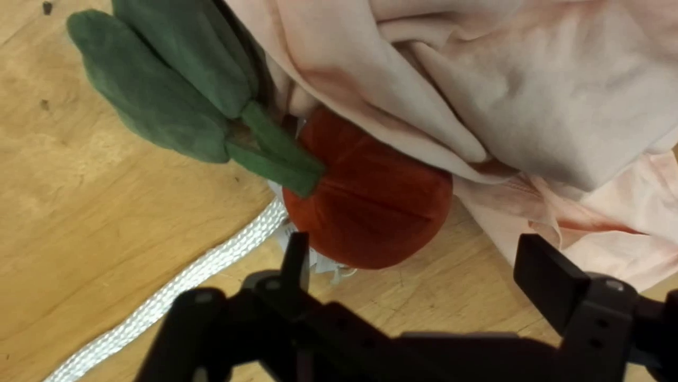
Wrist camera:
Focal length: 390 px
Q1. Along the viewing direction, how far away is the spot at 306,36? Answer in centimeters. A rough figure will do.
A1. 13 centimeters

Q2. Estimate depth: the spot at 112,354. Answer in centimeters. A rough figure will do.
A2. 25 centimeters

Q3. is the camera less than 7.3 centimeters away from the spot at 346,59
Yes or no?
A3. No

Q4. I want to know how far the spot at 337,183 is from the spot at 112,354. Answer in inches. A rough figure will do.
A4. 8 inches

